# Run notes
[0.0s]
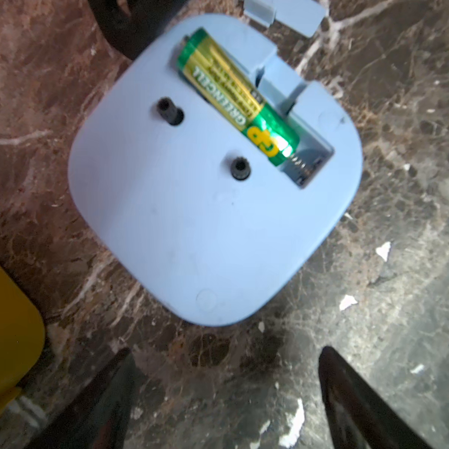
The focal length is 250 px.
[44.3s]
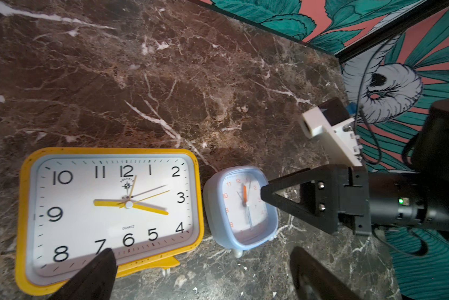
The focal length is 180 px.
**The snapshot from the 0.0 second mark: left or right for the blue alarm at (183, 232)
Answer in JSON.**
{"result": "left"}

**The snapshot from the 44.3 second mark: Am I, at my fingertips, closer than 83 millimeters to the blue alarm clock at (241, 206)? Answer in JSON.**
{"result": false}

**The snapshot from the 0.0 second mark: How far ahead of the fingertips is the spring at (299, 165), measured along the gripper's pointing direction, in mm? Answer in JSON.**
{"result_mm": 20}

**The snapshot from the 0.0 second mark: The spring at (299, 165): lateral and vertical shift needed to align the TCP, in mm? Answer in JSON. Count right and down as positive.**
{"right_mm": 25, "down_mm": -65}

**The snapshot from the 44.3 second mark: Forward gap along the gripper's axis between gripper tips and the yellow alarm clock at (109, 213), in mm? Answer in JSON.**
{"result_mm": 59}

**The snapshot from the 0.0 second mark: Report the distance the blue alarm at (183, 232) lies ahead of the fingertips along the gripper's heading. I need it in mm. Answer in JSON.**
{"result_mm": 10}

